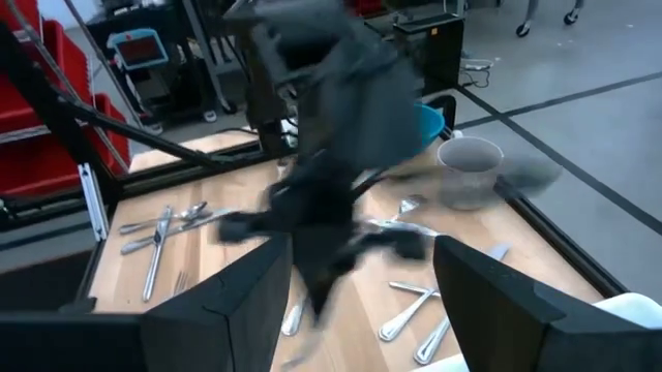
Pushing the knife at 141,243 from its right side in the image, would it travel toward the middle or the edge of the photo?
The edge.
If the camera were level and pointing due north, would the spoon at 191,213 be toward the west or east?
West.
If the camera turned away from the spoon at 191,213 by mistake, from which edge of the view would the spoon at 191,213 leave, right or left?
Left.
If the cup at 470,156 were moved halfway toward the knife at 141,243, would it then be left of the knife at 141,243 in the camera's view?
No.
